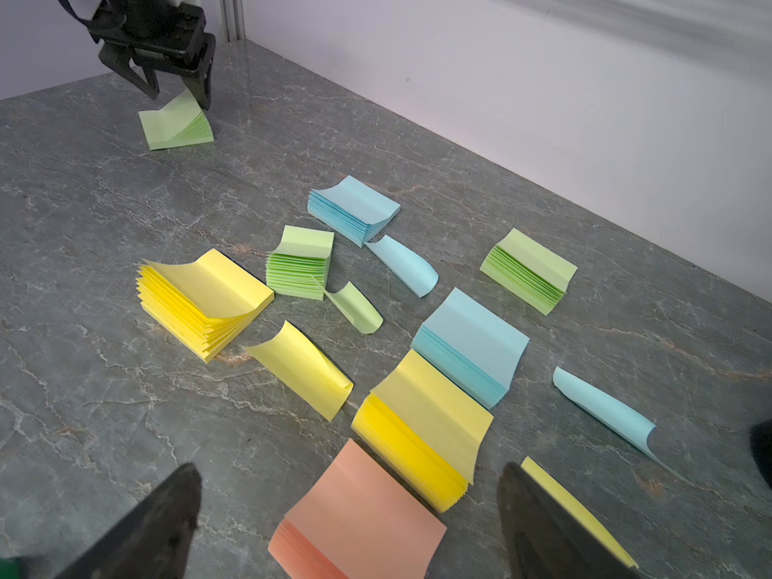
Any idea how wide the curled yellow page at (288, 355) is? I need it in centimetres. Format: JSON
Answer: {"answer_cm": 3.7}
How long is the curled yellow page at (288, 355) please? I need it in centimetres. Format: JSON
Answer: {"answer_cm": 7.7}
